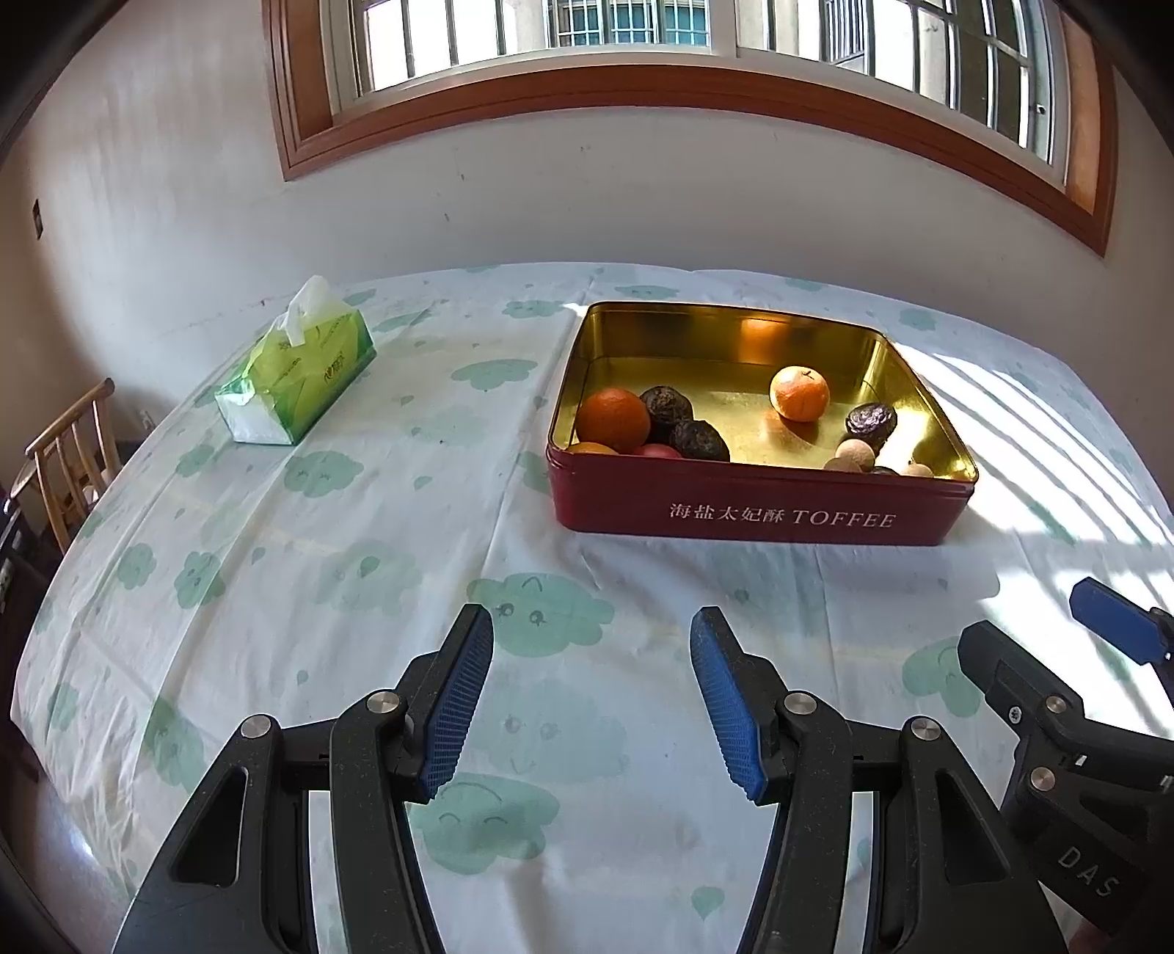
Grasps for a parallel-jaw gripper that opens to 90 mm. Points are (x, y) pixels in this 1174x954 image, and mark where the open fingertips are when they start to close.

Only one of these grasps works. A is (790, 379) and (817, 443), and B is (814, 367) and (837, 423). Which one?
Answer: A

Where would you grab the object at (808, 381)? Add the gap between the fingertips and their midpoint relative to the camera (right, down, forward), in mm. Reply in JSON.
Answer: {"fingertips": [[757, 416], [840, 408]], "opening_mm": 70, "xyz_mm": [144, -57, 278]}

